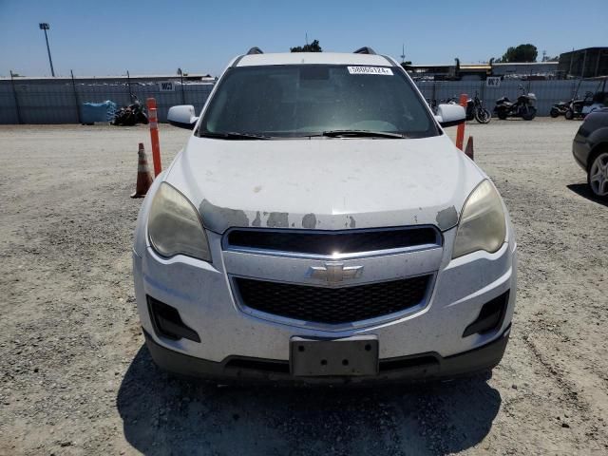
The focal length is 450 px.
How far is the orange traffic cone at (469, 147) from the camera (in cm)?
702.3
